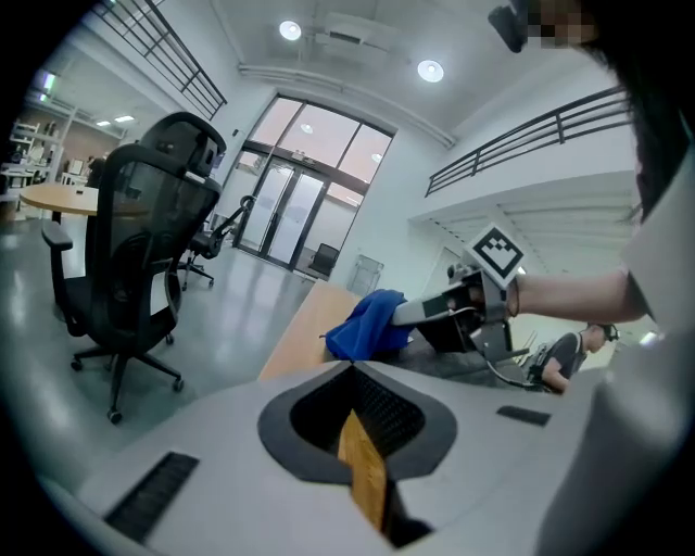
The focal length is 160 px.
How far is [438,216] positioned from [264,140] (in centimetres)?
469.2

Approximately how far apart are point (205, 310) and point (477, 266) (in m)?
1.832

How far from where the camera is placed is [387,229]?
3742mm

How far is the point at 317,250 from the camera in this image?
371.2 cm

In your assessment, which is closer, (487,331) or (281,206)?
(487,331)

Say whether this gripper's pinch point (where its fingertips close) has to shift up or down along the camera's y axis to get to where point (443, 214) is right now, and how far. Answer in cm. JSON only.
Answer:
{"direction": "up", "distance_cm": 127.2}

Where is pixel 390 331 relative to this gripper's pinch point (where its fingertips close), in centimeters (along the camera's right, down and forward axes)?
(4.6, 1.6, 9.9)

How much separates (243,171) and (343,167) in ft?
8.591

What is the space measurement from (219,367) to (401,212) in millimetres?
4174

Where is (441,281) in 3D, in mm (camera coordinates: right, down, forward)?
(2480, 55, 4105)

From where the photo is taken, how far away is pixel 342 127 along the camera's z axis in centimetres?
344.7

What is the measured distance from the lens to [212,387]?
66.2 cm

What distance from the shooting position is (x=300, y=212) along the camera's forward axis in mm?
3744

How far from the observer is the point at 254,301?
1849mm

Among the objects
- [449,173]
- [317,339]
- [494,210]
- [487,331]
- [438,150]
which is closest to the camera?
[487,331]

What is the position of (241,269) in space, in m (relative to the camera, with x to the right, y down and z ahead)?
(-1.878, -0.173, 2.555)

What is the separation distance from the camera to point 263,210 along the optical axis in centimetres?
362.3

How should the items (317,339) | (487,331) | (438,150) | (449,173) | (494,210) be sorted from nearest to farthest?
(487,331) < (317,339) < (494,210) < (449,173) < (438,150)

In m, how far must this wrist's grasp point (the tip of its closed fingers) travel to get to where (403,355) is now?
0.172

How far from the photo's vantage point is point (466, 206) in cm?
208.6

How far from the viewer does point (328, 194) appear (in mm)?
3789

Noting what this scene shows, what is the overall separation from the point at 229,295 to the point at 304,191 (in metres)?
3.116

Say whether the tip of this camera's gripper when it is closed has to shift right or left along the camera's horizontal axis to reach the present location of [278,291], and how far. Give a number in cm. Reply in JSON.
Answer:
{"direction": "left", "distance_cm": 114.1}

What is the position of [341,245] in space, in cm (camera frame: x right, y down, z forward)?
(-19.1, -79.4, 378.8)

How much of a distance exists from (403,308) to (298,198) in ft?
13.950

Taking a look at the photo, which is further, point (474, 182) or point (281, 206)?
point (281, 206)

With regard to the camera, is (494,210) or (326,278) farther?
(326,278)
